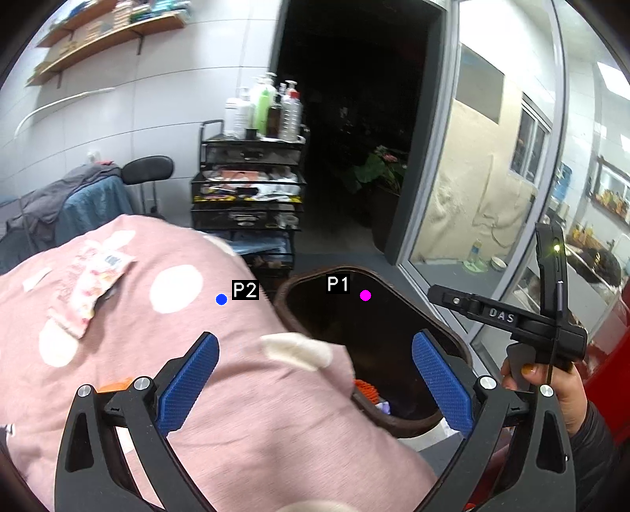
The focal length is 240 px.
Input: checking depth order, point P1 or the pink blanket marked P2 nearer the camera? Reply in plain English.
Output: Between point P1 and the pink blanket marked P2, the one more in the foreground is the pink blanket marked P2.
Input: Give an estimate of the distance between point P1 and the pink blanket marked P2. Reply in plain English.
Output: Measured point to point, point P1 and the pink blanket marked P2 are 28.9 centimeters apart.
